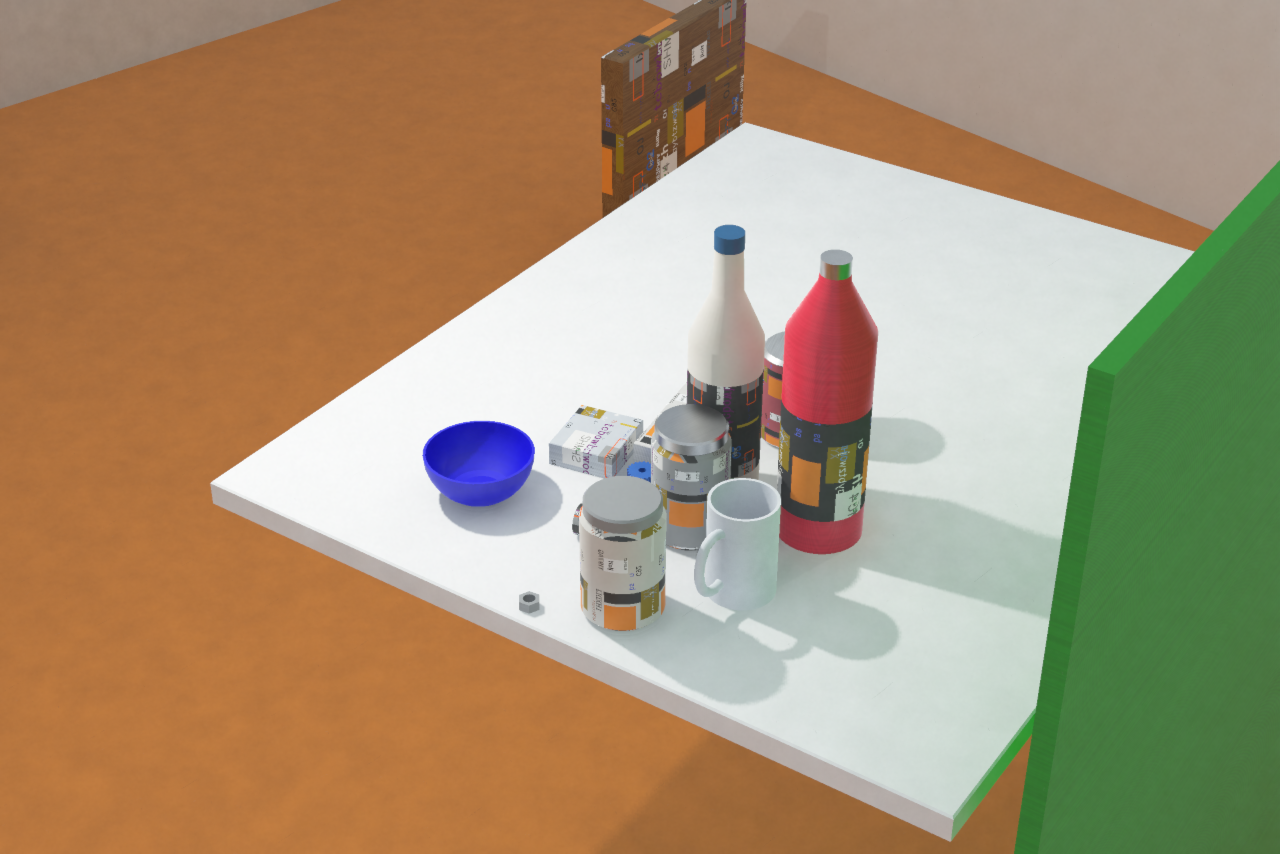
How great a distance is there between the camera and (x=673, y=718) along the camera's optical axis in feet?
10.239

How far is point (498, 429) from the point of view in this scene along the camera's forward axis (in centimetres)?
207.4

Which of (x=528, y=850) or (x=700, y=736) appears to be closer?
(x=528, y=850)

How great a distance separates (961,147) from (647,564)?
10.451 feet

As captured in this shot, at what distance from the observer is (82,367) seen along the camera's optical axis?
13.031ft

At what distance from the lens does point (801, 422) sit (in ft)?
6.211

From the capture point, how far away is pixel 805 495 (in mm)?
1935

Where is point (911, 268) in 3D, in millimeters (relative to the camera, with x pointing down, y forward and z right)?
(-195, 2449, 334)

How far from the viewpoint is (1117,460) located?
1.436 metres

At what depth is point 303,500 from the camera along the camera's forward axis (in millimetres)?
2042

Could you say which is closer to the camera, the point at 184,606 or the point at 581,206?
the point at 184,606

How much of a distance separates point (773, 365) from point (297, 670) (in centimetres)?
141.4

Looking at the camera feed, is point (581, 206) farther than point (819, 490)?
Yes

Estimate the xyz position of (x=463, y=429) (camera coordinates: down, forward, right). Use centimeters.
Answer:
(0.3, 207.3, -18.4)

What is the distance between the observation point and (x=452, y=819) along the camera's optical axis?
2937 millimetres

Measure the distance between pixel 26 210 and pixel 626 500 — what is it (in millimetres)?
3089

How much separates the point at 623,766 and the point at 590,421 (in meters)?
1.056
